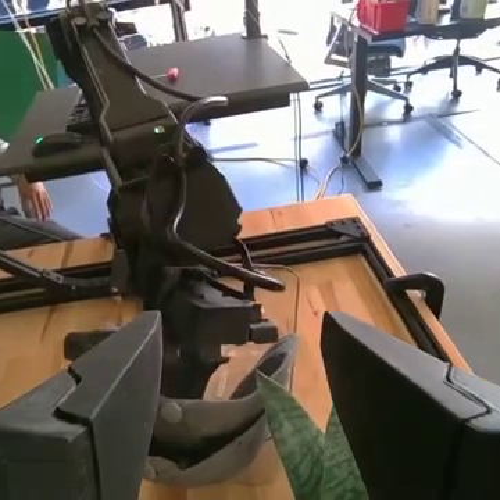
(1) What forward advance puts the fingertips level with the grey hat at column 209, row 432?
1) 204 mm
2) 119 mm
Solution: 1
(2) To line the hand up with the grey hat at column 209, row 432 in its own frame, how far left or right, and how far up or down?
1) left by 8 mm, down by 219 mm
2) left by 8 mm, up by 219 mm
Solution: 1
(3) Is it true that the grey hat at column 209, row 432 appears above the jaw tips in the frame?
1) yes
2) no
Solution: 2
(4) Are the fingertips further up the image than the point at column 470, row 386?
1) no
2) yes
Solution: 2
